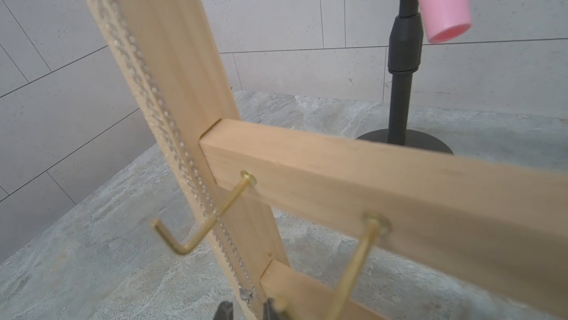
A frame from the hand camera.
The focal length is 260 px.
- To narrow the gripper's gap from the black stand at (405, 42), is a move to the left or to the right needed?
= right
- Tell me: which way should the gripper move sideways to line up with the wooden stand at (556, 227), left or right?
= right
- Which way, closer to the camera or farther from it, must the black stand at (405, 42) be carried to arrive at the wooden stand at (556, 227)?
= closer
- On screen, must the black stand at (405, 42) move down or up to reach the wooden stand at (556, 227)?
= down
